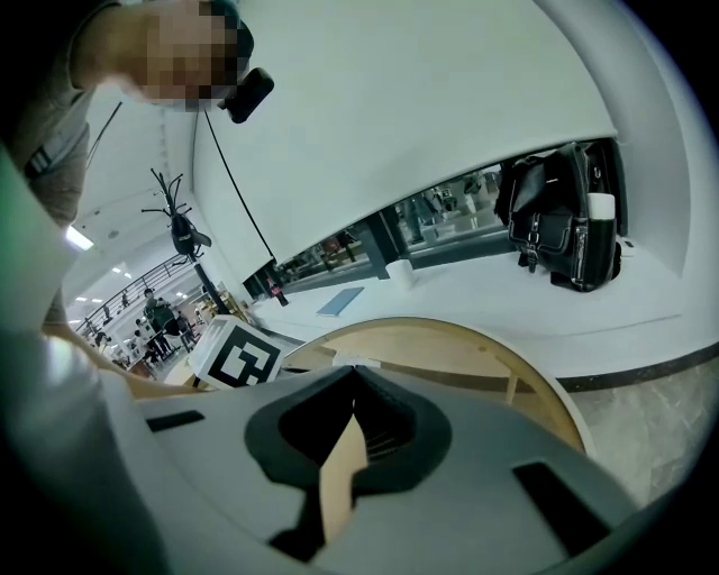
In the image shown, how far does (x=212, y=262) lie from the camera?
2.224 m

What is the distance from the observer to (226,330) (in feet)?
0.441

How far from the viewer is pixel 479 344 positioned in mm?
219

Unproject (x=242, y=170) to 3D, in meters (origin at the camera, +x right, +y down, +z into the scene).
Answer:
(-0.774, -0.790, 0.887)

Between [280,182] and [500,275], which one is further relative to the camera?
[280,182]

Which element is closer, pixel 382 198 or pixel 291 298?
pixel 382 198

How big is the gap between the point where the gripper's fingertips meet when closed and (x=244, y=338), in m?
0.107

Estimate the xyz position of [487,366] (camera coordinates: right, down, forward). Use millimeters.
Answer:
(186, 114, 194)

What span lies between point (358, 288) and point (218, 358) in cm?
72.1

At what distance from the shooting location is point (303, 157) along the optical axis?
0.601m

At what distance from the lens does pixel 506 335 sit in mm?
257

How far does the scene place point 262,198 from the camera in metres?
0.913

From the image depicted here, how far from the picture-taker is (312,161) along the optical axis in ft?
1.928

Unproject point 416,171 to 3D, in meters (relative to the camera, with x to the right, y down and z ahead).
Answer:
(0.173, -0.336, 0.423)

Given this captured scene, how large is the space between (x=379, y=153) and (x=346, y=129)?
5.99 inches

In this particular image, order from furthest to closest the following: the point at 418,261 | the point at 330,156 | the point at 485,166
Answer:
the point at 418,261
the point at 330,156
the point at 485,166

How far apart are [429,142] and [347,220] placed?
0.401 meters

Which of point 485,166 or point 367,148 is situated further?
point 367,148

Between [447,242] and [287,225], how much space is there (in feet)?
2.768

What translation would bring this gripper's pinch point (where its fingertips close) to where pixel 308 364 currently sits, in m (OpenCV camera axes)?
(-0.118, 0.148, 0.302)

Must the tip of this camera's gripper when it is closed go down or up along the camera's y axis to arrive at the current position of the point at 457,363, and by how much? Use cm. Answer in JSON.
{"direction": "down", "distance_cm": 6.7}

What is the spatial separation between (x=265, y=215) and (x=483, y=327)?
1.230 m

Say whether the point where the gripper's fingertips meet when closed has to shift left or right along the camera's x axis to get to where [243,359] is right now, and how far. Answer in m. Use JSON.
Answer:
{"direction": "left", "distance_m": 0.100}

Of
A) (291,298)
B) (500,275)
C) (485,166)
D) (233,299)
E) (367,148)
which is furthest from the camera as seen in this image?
(233,299)

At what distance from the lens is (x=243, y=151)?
782 mm

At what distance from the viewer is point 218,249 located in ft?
7.451

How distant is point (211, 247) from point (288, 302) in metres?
2.119
